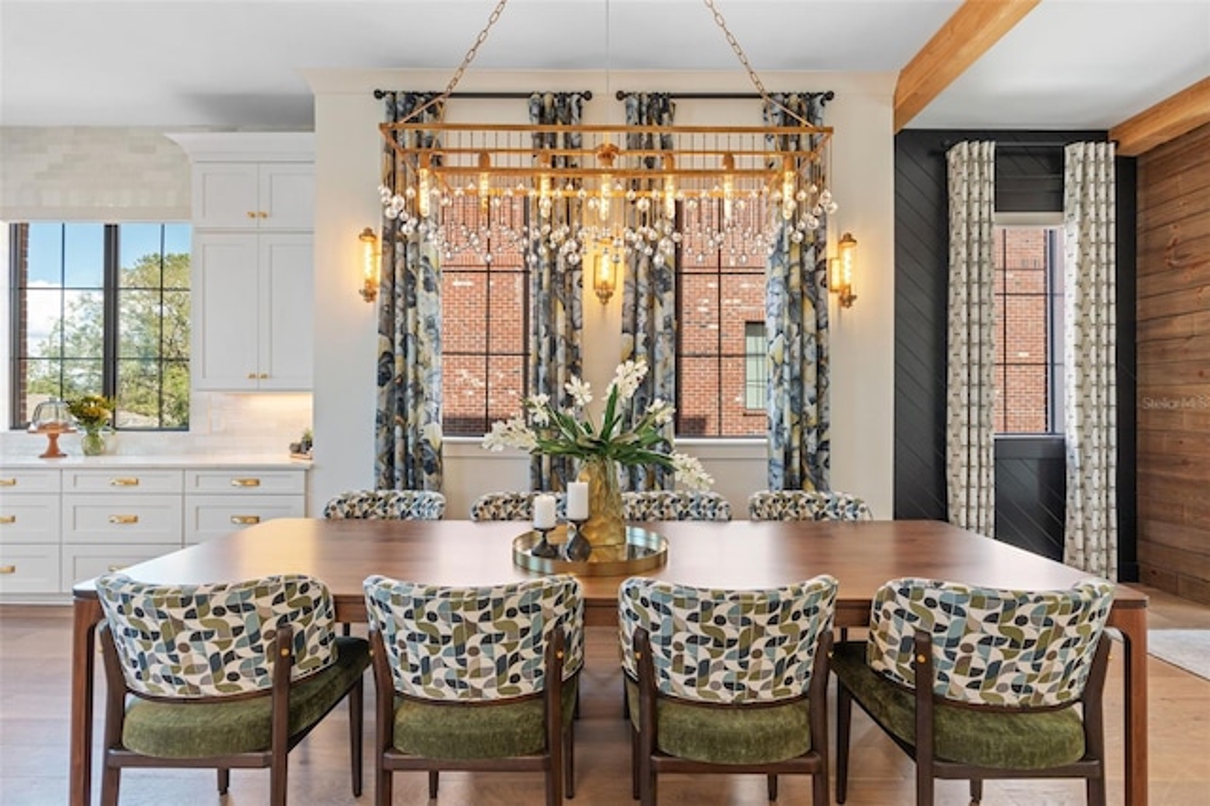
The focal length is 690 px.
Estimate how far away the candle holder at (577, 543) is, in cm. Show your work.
Edge pixels: (578, 520), (577, 561)
Actual size: about 13.9 cm
Size in the image = sqrt((578 - 577)^2 + (561 - 520)^2) = 41 px
Depth = focal length * actual size / size in the image = 690 * 13.9 / 41 = 233.9 cm
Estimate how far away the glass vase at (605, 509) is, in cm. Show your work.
Edge pixels: (594, 460), (604, 559)
Actual size: about 35.5 cm
Size in the image = sqrt((604 - 594)^2 + (559 - 460)^2) = 100 px
Depth = focal length * actual size / size in the image = 690 * 35.5 / 100 = 244.9 cm
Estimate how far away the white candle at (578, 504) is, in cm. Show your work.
Edge pixels: (577, 480), (577, 522)
Actual size: about 14.5 cm
Size in the image = 522 - 480 = 42 px
Depth = focal length * actual size / size in the image = 690 * 14.5 / 42 = 238.2 cm
